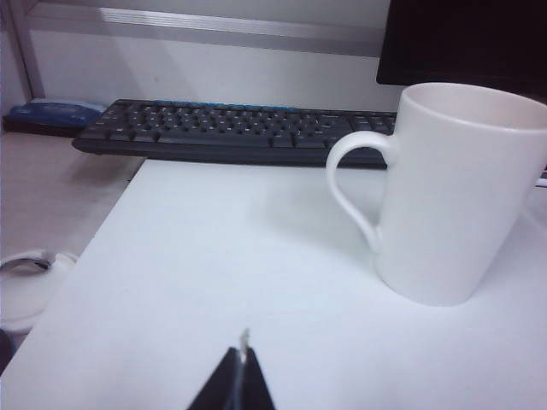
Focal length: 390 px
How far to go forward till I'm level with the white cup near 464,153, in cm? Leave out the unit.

11.8

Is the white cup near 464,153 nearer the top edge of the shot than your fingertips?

yes

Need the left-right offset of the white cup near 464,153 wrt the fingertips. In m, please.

right: 0.099

